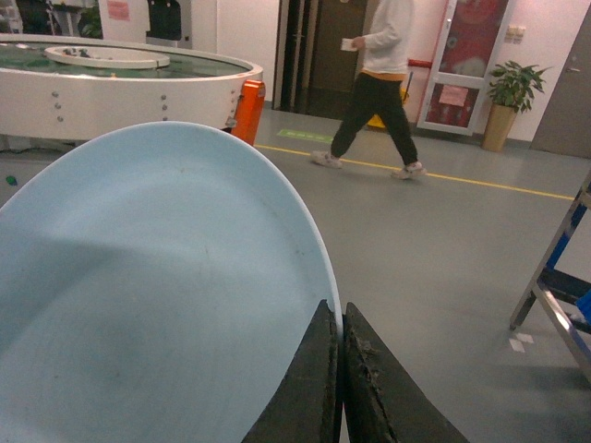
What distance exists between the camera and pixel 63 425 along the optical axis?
12.7 centimetres

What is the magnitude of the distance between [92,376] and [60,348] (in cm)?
2.0

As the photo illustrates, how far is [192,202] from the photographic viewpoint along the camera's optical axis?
0.15m

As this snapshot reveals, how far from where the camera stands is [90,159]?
0.15 meters

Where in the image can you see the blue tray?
(158, 295)

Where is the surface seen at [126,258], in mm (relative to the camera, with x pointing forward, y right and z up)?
(152, -72, -12)

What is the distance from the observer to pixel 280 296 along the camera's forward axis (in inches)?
4.80

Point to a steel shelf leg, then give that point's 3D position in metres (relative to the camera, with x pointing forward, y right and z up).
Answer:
(528,300), at (1.543, 0.958, -0.296)

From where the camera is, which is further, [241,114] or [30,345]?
[241,114]

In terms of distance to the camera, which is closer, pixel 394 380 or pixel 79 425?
pixel 394 380

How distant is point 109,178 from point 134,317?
60 mm

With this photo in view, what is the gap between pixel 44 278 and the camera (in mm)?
157

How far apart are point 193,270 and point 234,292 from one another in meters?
0.02

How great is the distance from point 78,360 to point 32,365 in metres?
0.02

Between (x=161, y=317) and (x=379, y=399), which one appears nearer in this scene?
(x=379, y=399)

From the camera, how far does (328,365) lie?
7.5 centimetres

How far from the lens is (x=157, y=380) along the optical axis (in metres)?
0.13

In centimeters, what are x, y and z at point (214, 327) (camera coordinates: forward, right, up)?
(12.8, -3.0, -3.4)

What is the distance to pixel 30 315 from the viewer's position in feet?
0.50
